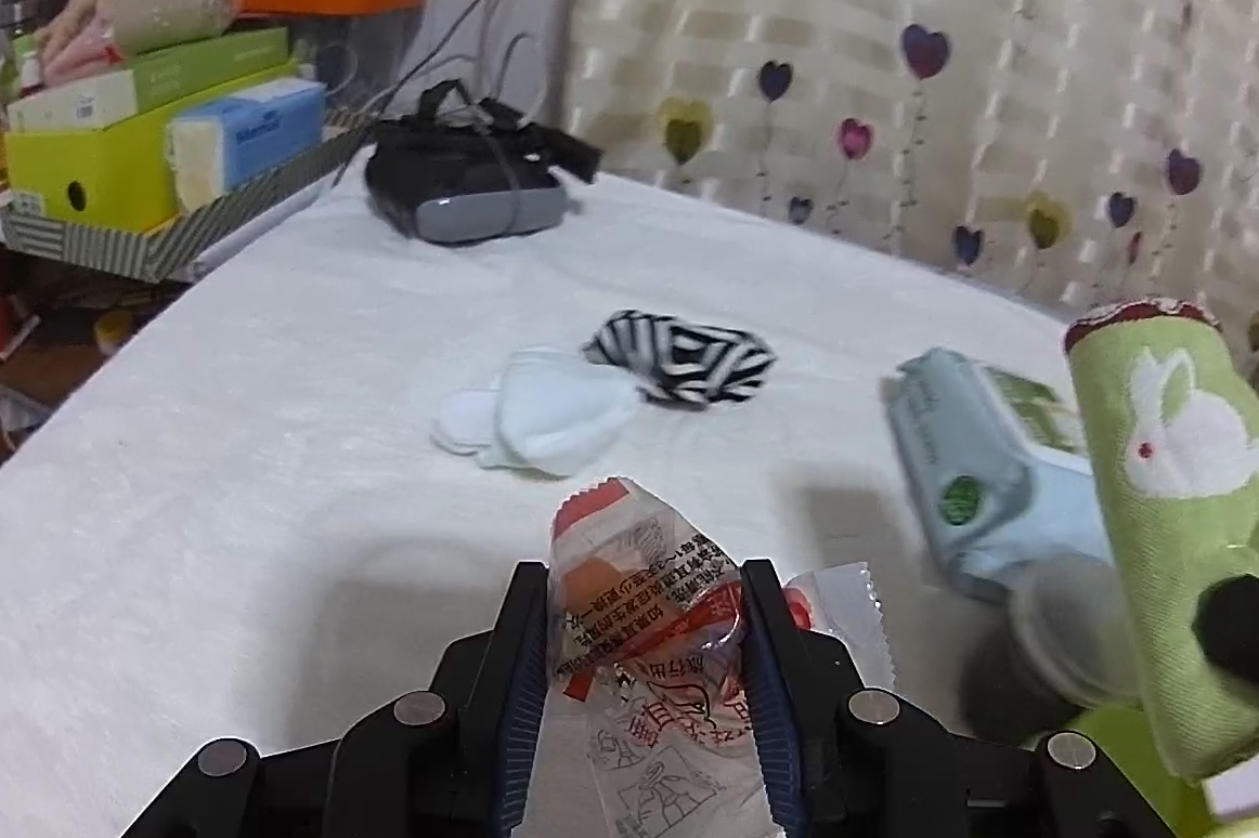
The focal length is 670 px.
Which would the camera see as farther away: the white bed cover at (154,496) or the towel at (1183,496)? white bed cover
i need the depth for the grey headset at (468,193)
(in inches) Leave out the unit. 16.4
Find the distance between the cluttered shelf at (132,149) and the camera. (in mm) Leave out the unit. 358
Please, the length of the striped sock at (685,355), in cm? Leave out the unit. 9.5
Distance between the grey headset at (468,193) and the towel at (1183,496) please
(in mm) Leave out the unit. 417
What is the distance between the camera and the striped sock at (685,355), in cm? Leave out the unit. 33.4
